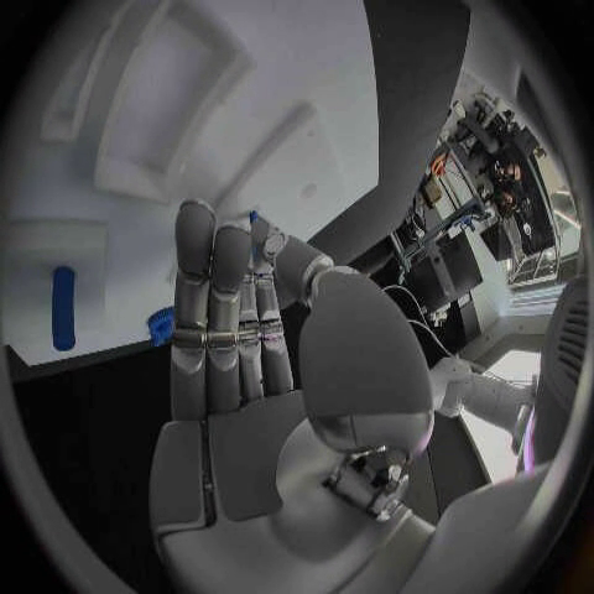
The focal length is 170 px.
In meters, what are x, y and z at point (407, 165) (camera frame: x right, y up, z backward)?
(0.173, 0.157, -0.183)

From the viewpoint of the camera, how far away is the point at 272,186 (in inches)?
4.53

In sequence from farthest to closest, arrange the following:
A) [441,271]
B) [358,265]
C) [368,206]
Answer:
[358,265], [441,271], [368,206]

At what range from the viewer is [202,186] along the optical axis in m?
0.09

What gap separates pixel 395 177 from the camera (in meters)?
0.20

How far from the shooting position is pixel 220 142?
0.07 meters

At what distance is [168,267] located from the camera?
5.11 inches

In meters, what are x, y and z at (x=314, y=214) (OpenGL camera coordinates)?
(0.028, 0.078, -0.189)

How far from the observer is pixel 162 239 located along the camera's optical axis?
0.332ft

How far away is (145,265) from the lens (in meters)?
0.11

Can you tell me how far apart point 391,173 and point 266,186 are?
194mm

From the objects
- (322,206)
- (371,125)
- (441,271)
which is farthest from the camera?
(441,271)

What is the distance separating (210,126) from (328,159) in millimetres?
93

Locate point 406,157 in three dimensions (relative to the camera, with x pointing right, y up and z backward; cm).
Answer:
(15.7, 15.2, -16.5)

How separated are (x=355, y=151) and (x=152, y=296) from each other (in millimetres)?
236

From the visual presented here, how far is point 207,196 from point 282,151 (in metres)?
0.06

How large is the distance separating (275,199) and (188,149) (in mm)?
77

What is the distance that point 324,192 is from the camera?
0.513 feet

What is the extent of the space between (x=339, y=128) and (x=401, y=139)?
0.11 meters

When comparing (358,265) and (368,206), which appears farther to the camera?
(358,265)

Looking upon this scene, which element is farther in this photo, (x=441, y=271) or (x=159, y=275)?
(x=441, y=271)

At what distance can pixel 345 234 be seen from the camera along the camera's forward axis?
12.79 inches

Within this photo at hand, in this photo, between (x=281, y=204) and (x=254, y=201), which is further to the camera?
(x=281, y=204)
